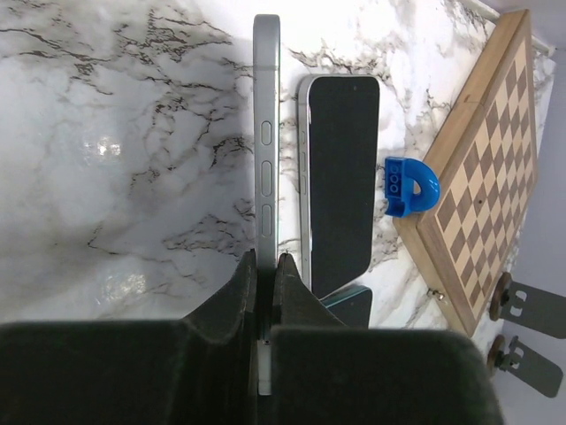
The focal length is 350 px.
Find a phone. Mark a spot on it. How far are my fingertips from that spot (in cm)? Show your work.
Where the fingertips would meet: at (270, 260), depth ≈ 14.9 cm
Phone: at (339, 105), depth ≈ 21.1 cm
Ahead = object depth − fingertip depth = 21.1 − 14.9 = 6.2 cm
Right of the fingertips ≈ 3.9 cm
Down from the fingertips ≈ -8.6 cm
Distance = √(ahead² + right² + down²) = √(6.2² + 3.9² + (-8.6)²) = 11.3 cm
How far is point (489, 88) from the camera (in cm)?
33.2
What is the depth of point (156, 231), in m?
0.16
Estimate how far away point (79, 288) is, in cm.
14.0
